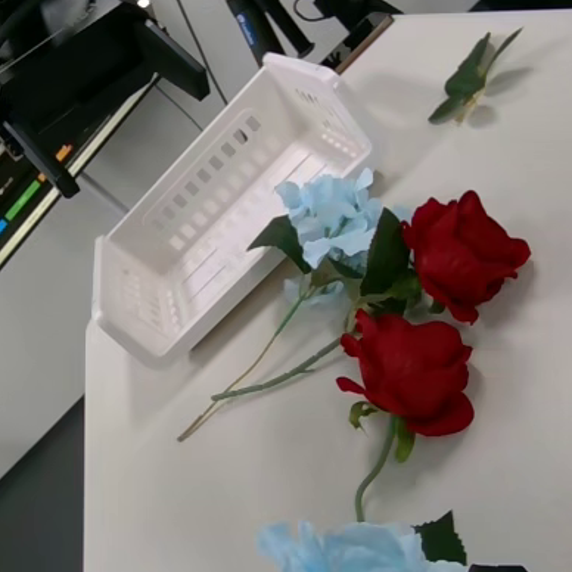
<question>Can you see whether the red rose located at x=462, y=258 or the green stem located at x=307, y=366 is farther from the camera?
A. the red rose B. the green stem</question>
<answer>B</answer>
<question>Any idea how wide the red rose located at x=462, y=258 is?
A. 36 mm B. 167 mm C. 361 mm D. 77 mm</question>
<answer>D</answer>
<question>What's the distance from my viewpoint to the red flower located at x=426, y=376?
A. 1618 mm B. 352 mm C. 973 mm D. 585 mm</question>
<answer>B</answer>
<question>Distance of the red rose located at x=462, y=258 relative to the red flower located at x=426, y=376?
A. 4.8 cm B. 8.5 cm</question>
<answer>B</answer>
